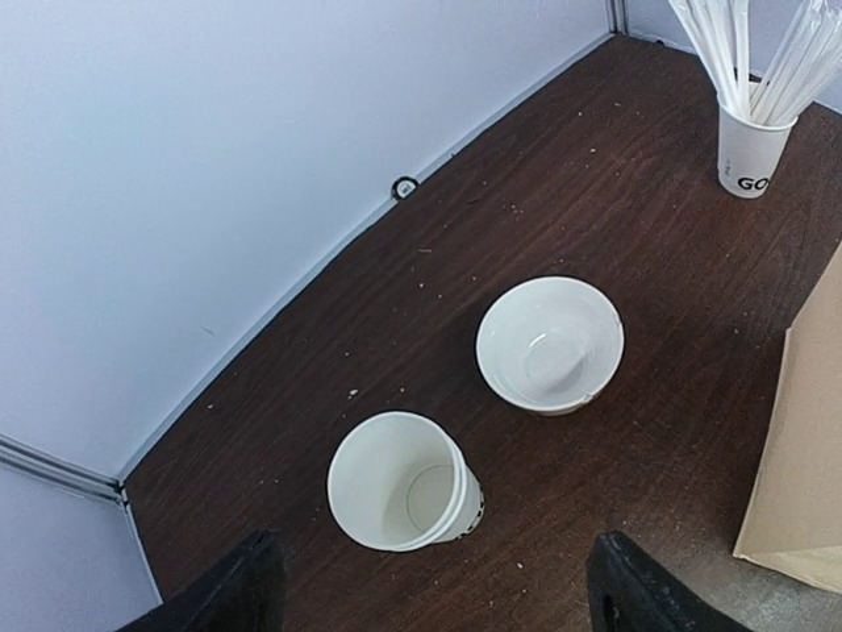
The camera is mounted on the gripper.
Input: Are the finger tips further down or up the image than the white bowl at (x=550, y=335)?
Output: Down.
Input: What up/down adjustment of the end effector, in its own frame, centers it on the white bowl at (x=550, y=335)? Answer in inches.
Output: 3.1 inches down.
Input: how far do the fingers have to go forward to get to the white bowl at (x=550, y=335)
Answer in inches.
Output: 11.3 inches.
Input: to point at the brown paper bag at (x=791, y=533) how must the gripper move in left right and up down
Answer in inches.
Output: 8.0 inches to the right, 3.7 inches down.
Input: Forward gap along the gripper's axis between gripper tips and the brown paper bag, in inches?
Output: 2.0 inches.
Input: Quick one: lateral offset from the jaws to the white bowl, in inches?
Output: 4.0 inches to the right.
